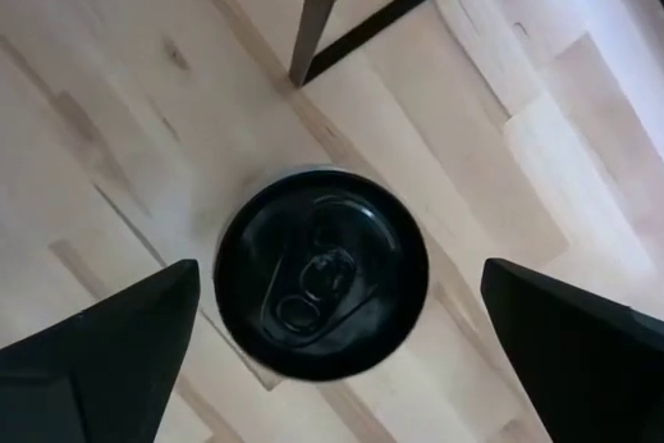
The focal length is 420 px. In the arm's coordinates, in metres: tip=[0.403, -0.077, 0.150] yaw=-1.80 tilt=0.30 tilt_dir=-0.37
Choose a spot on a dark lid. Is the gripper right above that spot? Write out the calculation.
Dark lid: pixel (320, 270)
Spot straight below the gripper: (351, 279)
Error right in the picture ≈ -0.008 m
Error up in the picture ≈ 0.003 m
Picture right, in the arm's axes = (cos(yaw), sin(yaw)) = (cos(-1.80), sin(-1.80)) = (-0.227, -0.974)
Picture up, in the arm's axes = (-sin(yaw), cos(yaw)) = (0.974, -0.227)
Move = error right × picture right + error up × picture up = -0.008 × (-0.227, -0.974) + 0.003 × (0.974, -0.227) = (0.005, 0.007) m
Goal = tip + move = (0.403, -0.077) + (0.005, 0.007) = (0.408, -0.070) m
Length of the move = √(0.005² + 0.007²) = 0.009 m
Lined up (within 0.02 m)? 0.009 < 0.02, so yes
